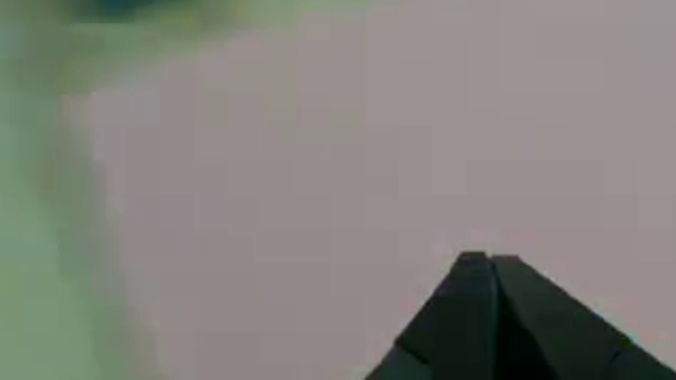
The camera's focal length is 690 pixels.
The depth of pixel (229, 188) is 25 cm.
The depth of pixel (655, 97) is 25 cm.
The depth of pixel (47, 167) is 26 cm.
